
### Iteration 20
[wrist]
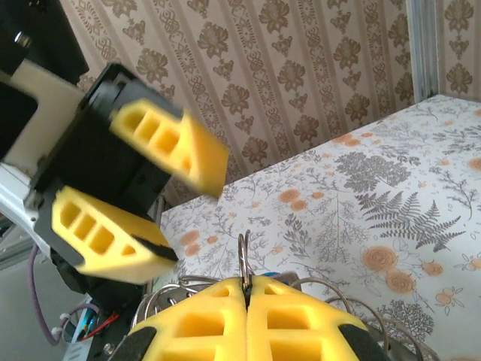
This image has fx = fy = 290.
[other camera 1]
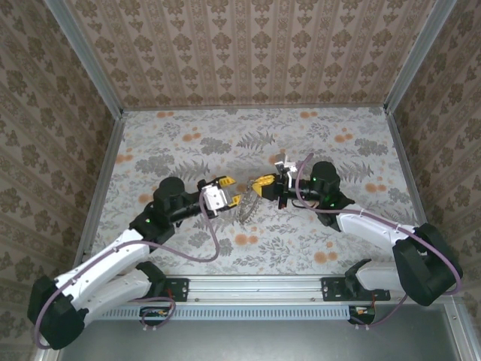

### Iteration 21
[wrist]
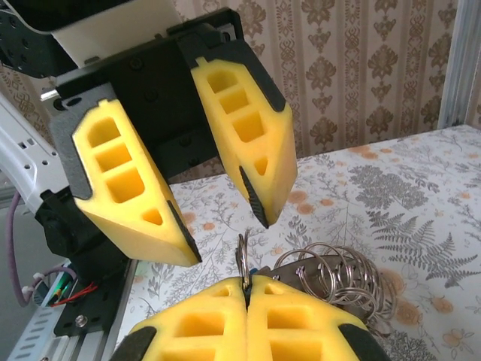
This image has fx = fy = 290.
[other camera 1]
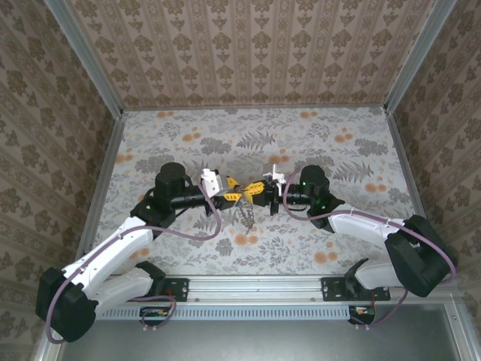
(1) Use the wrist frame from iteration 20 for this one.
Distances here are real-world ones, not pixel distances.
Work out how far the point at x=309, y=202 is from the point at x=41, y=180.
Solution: About 427 millimetres
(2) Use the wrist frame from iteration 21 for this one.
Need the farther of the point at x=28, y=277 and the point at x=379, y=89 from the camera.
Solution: The point at x=379, y=89
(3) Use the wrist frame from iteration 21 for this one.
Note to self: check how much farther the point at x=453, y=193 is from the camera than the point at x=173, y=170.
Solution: About 293 millimetres
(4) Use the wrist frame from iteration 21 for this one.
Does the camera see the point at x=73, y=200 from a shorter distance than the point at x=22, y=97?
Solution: Yes
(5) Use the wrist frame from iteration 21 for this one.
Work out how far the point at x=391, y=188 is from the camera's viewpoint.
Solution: About 498 millimetres
